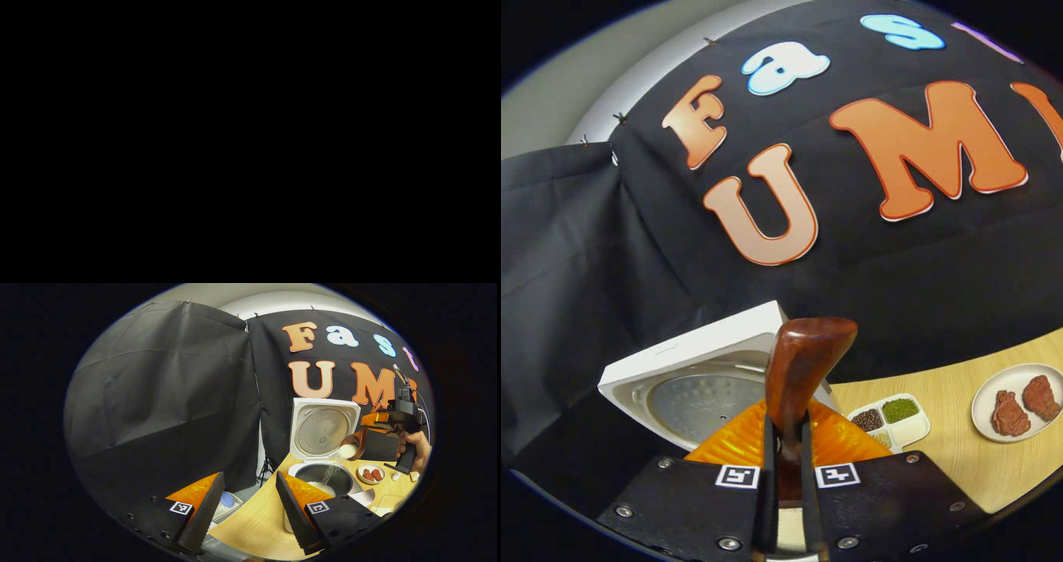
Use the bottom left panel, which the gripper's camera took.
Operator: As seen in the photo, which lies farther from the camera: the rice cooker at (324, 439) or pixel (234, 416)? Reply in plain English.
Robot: Between pixel (234, 416) and the rice cooker at (324, 439), the one that lies farther from the camera is pixel (234, 416).
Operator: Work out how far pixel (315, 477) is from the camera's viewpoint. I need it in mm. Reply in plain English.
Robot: In camera coordinates, pixel (315, 477) has a depth of 429 mm.
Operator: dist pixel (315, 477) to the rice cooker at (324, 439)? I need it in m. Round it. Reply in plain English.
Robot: Measured point to point, pixel (315, 477) and the rice cooker at (324, 439) are 0.20 m apart.
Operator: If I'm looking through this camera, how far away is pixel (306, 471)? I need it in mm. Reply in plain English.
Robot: The distance from the camera to pixel (306, 471) is 414 mm.
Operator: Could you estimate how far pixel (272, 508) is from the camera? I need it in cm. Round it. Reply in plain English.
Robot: From the viewpoint of this photo, pixel (272, 508) is 36 cm away.
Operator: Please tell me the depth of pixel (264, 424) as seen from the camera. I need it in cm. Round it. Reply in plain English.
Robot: Pixel (264, 424) appears at a camera distance of 114 cm.
